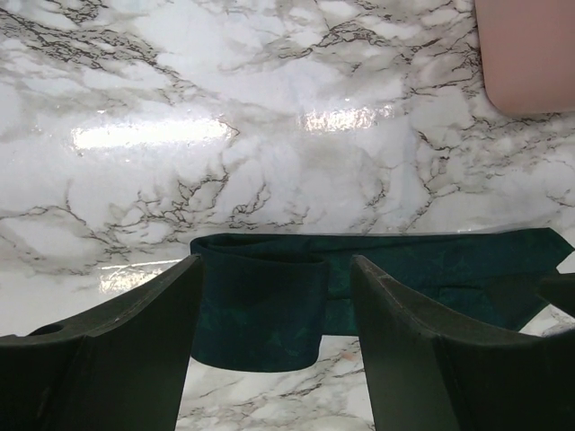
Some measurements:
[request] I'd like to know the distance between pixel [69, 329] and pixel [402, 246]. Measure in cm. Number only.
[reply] 20.4
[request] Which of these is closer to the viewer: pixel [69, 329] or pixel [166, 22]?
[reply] pixel [69, 329]
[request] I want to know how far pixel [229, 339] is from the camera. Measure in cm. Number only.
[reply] 18.4
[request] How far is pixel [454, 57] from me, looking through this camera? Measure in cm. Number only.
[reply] 22.6
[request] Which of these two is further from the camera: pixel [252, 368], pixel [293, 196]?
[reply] pixel [293, 196]
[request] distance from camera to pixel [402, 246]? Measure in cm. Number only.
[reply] 23.7
